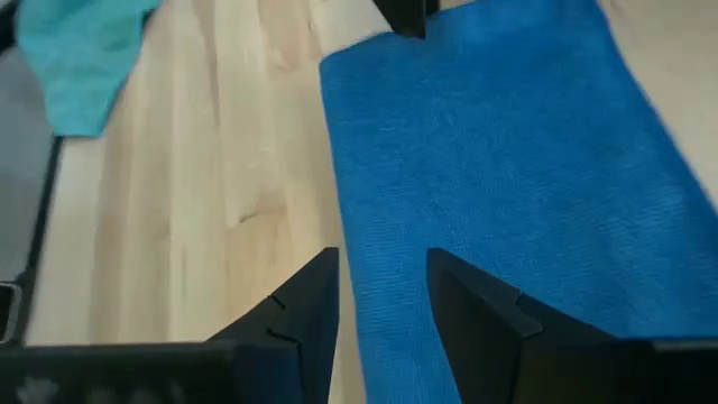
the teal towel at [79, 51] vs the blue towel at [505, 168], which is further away Probably the teal towel.
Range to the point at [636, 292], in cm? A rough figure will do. I'd estimate 13 cm.
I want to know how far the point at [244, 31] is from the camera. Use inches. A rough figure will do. Estimated at 11 in.
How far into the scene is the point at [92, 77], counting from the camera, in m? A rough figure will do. The camera is 0.35 m from the point at [92, 77].
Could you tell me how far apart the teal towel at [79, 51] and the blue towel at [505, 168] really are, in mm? Just about 431 mm.
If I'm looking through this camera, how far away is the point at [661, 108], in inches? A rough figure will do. I'd estimate 6 in.
